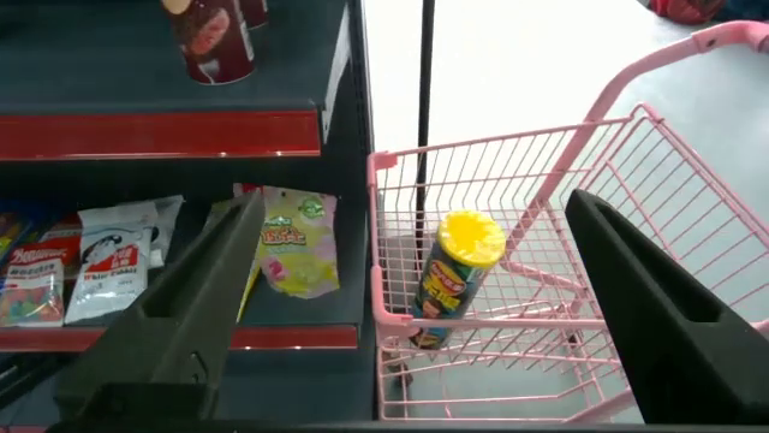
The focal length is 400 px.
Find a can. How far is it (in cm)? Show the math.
Position in the image: (207, 19)
Edge pixels: (181, 46), (246, 25)
Span in the image = sqrt((246 - 181)^2 + (46 - 25)^2) = 68 px
Actual span ≈ 6.2 cm
Depth = focal length * actual span / span in the image = 400 * 6.2 / 68 = 36.5 cm
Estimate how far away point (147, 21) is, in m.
0.529
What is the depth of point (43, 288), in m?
0.706
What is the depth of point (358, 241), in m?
0.782
